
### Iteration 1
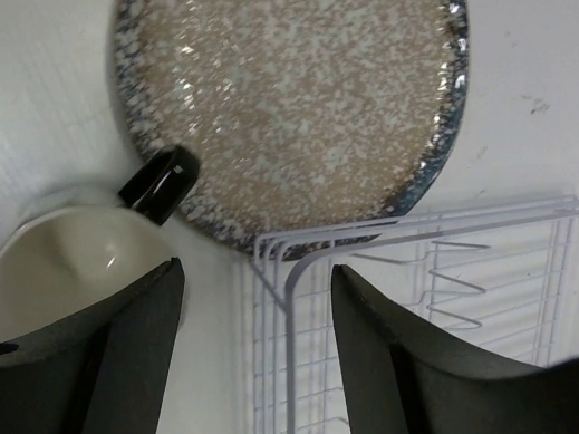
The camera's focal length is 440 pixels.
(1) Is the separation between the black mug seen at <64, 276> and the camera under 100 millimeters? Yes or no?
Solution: No.
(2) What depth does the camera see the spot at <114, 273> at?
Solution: The camera is separated from the spot at <114, 273> by 290 millimeters.
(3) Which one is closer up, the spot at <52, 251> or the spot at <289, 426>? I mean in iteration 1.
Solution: Depth-wise, of the spot at <52, 251> and the spot at <289, 426>, the nearer is the spot at <52, 251>.

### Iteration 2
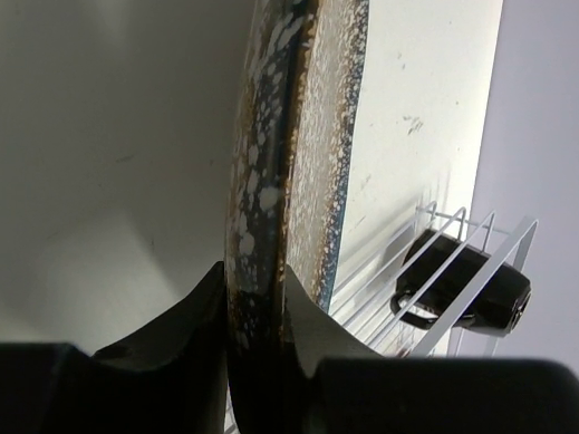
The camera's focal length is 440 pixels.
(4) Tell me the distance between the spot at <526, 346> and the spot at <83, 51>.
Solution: The spot at <526, 346> and the spot at <83, 51> are 794 millimeters apart.
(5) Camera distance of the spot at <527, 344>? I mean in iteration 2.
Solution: Seen from the camera, the spot at <527, 344> lies at a depth of 733 millimeters.
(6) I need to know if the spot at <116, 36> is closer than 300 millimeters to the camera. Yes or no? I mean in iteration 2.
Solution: Yes.

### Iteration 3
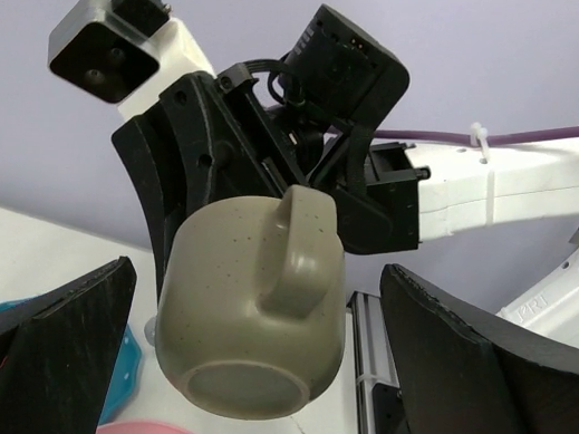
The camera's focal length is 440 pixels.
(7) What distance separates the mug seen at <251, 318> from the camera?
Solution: Relative to the camera, the mug seen at <251, 318> sits at a depth of 116 millimeters.
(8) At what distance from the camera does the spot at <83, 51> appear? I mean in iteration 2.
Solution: The camera is separated from the spot at <83, 51> by 171 millimeters.
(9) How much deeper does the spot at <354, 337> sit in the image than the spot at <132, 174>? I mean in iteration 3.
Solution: The depth gap between the spot at <132, 174> and the farther spot at <354, 337> is 464 millimeters.

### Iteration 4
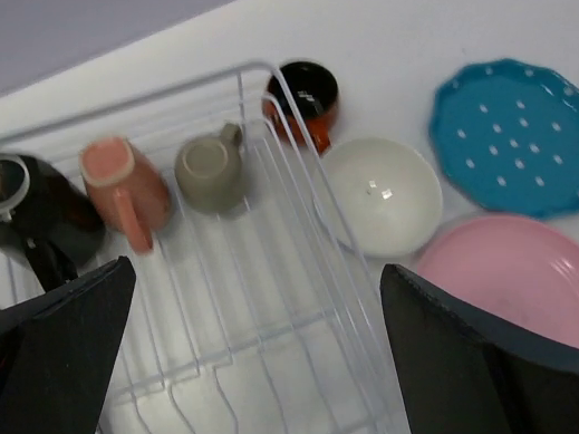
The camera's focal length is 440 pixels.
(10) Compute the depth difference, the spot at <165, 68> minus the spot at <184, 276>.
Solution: The camera's distance to the spot at <165, 68> is greater than its distance to the spot at <184, 276> by 84 millimeters.
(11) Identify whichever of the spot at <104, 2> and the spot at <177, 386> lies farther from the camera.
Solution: Ranking the spot at <104, 2> and the spot at <177, 386> by depth, the farther comes out as the spot at <104, 2>.
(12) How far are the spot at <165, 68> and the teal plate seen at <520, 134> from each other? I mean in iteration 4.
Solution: The straight-line distance between the spot at <165, 68> and the teal plate seen at <520, 134> is 408 millimeters.
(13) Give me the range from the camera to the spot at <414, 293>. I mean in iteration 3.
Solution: The camera is separated from the spot at <414, 293> by 117 millimeters.
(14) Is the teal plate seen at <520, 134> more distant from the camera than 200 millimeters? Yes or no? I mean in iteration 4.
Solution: Yes.
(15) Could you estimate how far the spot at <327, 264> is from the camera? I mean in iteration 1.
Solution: Along the camera's viewing axis, the spot at <327, 264> is 364 millimeters out.
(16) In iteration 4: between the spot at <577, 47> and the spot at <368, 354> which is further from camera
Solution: Comparing how far the spot at <577, 47> and the spot at <368, 354> are from the camera, the farther is the spot at <577, 47>.
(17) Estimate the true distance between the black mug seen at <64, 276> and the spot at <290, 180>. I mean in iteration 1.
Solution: Straight-line distance, the black mug seen at <64, 276> to the spot at <290, 180>: 166 millimeters.
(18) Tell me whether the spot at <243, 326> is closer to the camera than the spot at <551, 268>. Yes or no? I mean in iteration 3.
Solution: Yes.
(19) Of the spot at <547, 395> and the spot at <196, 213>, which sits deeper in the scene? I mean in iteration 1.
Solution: Seen from the camera, of the spot at <547, 395> and the spot at <196, 213> the further one is the spot at <196, 213>.
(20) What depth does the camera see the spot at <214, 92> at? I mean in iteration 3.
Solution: The depth at the spot at <214, 92> is 199 millimeters.
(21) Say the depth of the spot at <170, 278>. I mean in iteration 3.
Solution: The camera sees the spot at <170, 278> at a depth of 137 millimeters.
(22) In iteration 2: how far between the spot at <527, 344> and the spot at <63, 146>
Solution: As the crow flies, the spot at <527, 344> to the spot at <63, 146> is 778 millimeters.
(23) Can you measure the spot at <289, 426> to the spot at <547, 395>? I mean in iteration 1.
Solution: Going straight from the spot at <289, 426> to the spot at <547, 395> covers 383 millimeters.
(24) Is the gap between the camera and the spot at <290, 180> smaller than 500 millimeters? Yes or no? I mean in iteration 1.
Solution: Yes.
